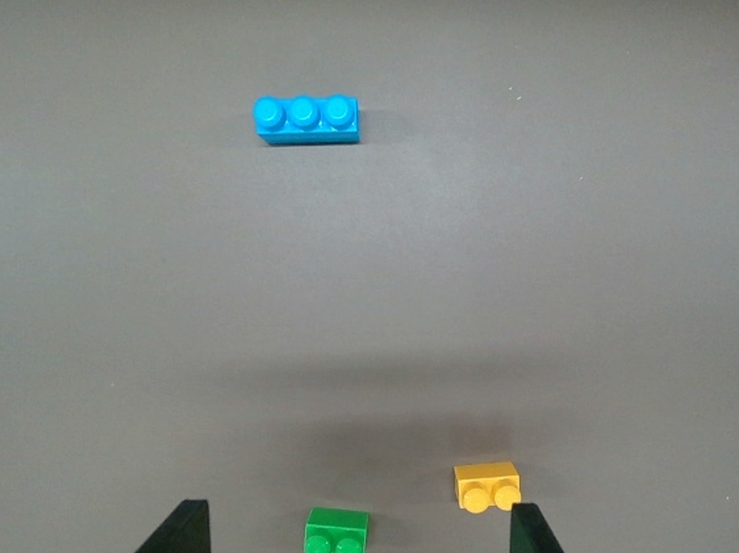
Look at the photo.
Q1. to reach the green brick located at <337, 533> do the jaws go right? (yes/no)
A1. no

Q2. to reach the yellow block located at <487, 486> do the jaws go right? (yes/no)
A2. yes

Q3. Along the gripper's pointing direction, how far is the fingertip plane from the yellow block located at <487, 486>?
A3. 0.335 m

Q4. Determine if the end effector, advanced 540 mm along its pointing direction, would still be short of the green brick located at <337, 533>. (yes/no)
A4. no

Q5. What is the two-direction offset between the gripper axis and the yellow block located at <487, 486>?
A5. right: 0.102 m / down: 0.134 m

